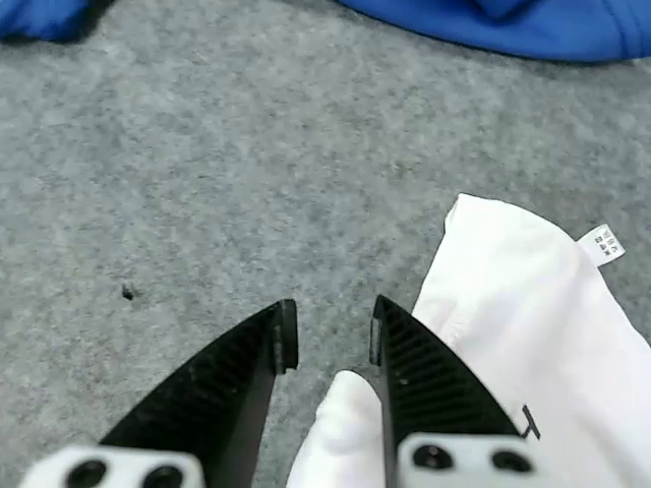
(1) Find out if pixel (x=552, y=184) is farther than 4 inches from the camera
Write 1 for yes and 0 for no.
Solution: 1
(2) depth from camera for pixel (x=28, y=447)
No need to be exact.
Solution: It's about 7 inches away.
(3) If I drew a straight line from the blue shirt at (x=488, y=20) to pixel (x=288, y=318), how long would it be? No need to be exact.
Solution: Around 6 inches.
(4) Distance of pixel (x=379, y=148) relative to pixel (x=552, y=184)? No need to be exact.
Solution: That's roughly 3 inches.
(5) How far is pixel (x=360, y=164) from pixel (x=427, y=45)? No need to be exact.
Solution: Somewhere around 2 inches.
